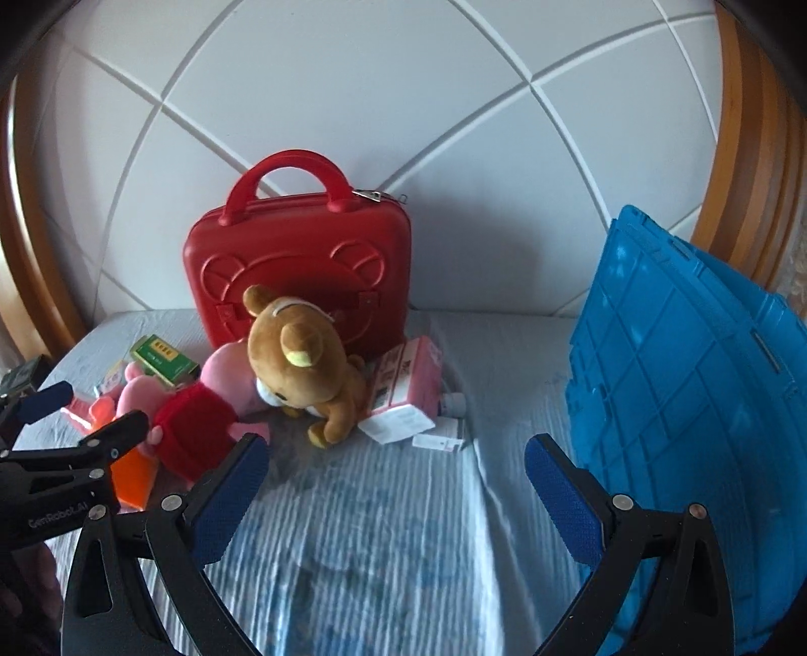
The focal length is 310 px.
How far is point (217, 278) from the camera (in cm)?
31.9
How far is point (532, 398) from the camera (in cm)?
43.7
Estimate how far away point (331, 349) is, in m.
0.290
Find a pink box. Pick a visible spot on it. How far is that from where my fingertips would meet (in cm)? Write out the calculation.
Where the fingertips would meet: pixel (400, 430), depth ≈ 12.9 cm
Pink box: pixel (404, 390), depth ≈ 33.4 cm
Ahead = object depth - fingertip depth = 33.4 - 12.9 = 20.5 cm
Right of the fingertips ≈ 0.6 cm
Down from the fingertips ≈ 1.3 cm
Total distance = √(ahead² + right² + down²) = √(20.5² + 0.6² + 1.3²) = 20.5 cm
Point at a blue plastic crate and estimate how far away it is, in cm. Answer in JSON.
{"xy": [651, 411], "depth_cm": 16.7}
